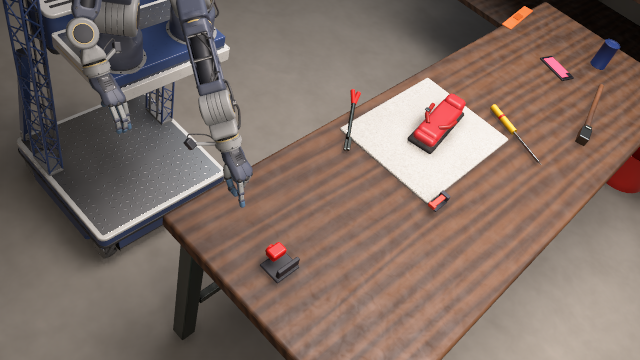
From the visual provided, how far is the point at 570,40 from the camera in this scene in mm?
2810

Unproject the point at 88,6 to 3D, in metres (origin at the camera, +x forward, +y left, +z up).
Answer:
(1.380, 0.533, 0.400)

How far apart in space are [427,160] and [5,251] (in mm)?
1612

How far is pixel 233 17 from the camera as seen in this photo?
3550 mm

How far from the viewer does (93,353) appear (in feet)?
6.888

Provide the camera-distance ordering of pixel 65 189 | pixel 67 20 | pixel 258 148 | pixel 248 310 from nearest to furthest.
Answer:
pixel 248 310
pixel 67 20
pixel 65 189
pixel 258 148

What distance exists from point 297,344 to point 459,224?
68.9cm

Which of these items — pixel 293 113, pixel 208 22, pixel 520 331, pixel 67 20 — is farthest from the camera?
pixel 293 113

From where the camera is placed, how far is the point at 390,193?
75.53 inches

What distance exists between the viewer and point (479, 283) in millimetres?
1764

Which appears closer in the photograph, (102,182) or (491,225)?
(491,225)

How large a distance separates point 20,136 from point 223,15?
5.019ft

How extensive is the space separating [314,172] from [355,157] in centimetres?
16.8

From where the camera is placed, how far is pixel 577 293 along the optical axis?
2.768 m

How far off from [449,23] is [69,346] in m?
3.094

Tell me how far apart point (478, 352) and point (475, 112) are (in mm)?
977

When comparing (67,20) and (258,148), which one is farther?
(258,148)

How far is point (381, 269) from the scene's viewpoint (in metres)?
1.718

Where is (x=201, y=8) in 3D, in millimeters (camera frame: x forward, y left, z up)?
(1426, 282, 408)

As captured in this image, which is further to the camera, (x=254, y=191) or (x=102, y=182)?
(x=102, y=182)

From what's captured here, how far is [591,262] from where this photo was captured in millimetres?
2914

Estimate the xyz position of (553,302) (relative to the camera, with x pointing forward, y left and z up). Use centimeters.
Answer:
(270.2, -105.3, -55.3)

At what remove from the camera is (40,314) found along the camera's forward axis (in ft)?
7.043
